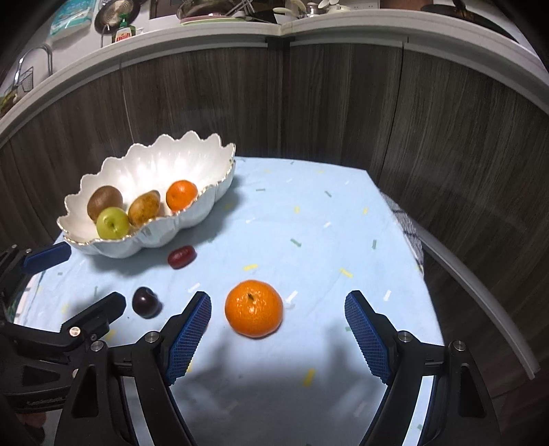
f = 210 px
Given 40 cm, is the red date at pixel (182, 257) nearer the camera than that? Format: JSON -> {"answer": true}
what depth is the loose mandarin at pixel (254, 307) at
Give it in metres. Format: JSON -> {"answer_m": 0.146}
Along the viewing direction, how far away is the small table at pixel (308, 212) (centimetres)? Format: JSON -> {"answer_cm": 27.7}
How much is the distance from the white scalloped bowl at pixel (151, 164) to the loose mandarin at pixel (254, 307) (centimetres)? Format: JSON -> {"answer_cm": 34.6}
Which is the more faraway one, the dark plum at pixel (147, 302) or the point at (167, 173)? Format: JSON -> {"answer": "point at (167, 173)"}
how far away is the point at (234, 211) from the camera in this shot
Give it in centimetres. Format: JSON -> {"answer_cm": 27.8}
